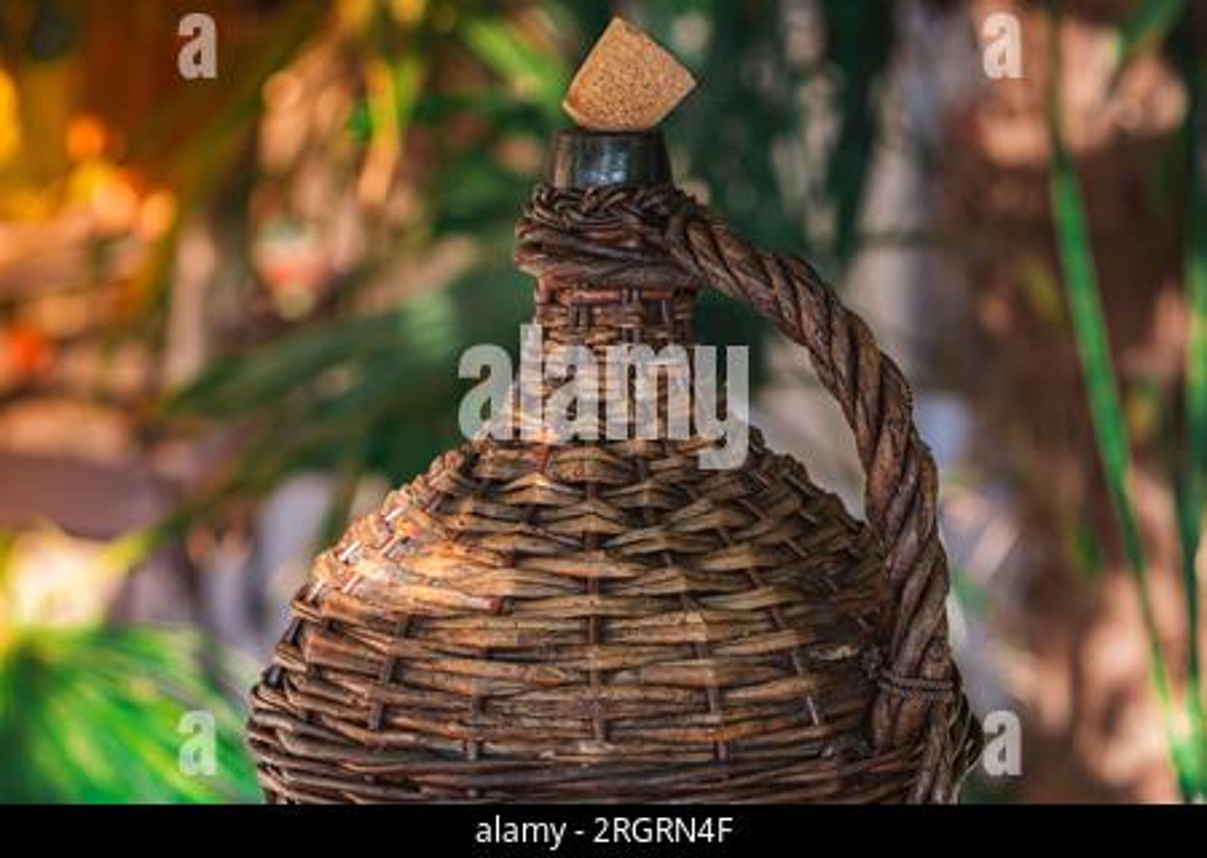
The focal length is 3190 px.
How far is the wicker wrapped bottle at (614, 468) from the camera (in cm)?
111.0
